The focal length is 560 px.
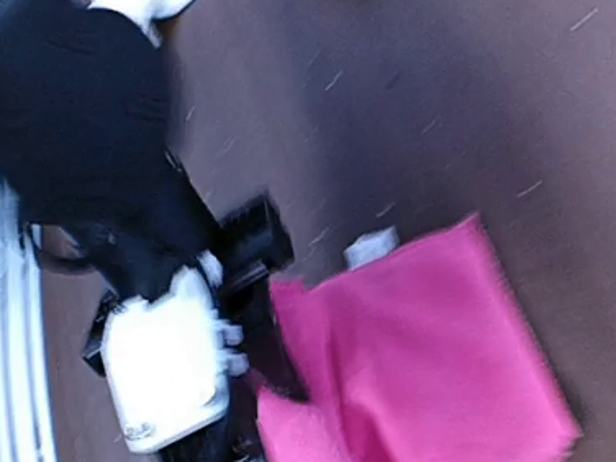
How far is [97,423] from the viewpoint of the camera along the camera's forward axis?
1.195 feet

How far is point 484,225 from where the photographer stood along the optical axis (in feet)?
1.150

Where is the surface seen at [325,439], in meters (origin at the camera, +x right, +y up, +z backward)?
(0.009, -0.119, -0.301)

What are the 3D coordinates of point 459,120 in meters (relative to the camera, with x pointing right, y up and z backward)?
(0.110, 0.082, -0.394)

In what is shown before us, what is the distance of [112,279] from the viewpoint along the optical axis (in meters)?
0.225

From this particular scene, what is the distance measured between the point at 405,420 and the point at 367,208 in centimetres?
14.8

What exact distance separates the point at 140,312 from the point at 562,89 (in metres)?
0.338

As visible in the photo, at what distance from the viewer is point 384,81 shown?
431 millimetres

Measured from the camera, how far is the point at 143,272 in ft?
0.714

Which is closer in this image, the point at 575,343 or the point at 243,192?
the point at 575,343

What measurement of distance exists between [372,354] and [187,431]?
0.546 ft

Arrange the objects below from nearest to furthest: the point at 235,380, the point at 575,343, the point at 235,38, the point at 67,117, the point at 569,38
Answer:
the point at 67,117 < the point at 235,380 < the point at 575,343 < the point at 569,38 < the point at 235,38

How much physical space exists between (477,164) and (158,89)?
0.880 ft

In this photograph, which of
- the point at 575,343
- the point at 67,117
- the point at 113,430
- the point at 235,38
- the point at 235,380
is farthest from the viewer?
the point at 235,38

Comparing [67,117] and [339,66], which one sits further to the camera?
[339,66]

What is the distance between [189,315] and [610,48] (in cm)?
38.6

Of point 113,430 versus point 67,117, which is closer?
point 67,117

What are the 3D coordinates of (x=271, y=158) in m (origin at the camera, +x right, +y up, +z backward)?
(-0.028, 0.056, -0.426)

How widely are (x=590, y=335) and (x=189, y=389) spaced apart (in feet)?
0.781

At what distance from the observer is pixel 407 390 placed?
30.7 cm

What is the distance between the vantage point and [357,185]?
0.391m

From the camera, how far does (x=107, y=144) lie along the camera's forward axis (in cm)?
15.2

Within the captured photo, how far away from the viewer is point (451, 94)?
0.407 meters
